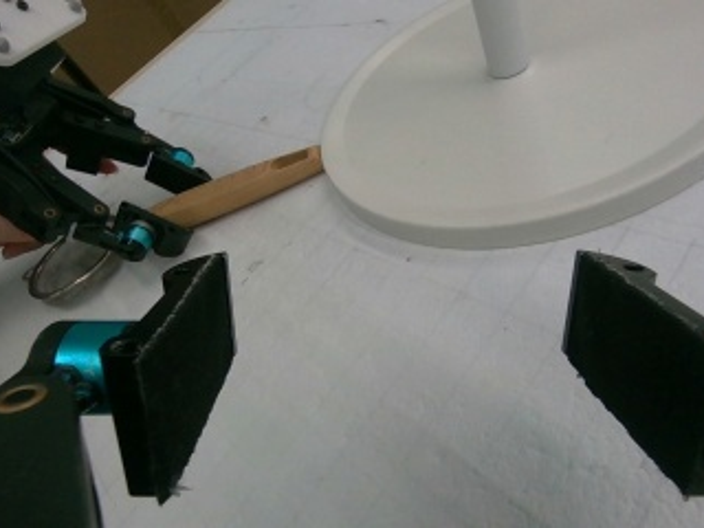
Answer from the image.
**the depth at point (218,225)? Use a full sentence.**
Measured from the camera, point (218,225) is 279 millimetres away.

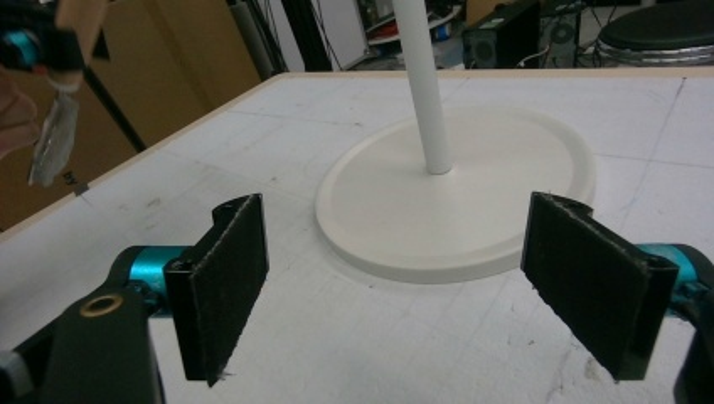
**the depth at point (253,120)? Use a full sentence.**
Measured from the camera, point (253,120) is 550 millimetres away.

